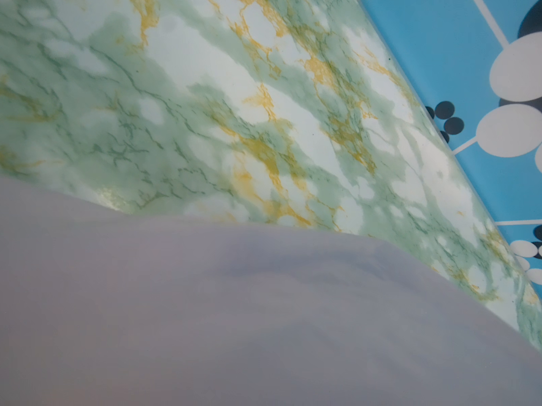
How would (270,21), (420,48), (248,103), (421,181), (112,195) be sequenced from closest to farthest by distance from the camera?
(112,195), (248,103), (270,21), (421,181), (420,48)

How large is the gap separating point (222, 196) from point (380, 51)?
22.4 cm

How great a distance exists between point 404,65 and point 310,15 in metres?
0.142

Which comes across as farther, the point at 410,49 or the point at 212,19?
the point at 410,49

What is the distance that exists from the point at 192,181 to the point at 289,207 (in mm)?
66

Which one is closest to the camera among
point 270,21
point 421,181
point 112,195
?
point 112,195

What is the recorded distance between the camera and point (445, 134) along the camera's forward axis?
0.886ft

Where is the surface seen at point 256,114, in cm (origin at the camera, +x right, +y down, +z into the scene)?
(-0.9, -6.1, 16.7)

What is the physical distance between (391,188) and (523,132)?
6.48 inches

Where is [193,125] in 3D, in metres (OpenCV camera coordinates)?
(-0.050, -0.048, 0.151)

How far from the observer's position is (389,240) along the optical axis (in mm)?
186

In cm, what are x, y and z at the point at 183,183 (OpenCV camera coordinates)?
(-5.2, -1.1, 14.2)

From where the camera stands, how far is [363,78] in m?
0.213

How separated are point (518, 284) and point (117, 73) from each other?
0.410 m

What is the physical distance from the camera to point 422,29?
23.8 cm

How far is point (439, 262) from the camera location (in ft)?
0.657

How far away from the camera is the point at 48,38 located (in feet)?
0.438

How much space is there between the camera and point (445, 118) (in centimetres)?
26.3

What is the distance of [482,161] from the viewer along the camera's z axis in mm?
256

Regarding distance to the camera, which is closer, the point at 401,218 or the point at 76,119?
the point at 76,119

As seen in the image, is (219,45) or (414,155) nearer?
(219,45)

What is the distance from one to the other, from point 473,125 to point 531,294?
0.193 m

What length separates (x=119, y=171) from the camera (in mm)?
132
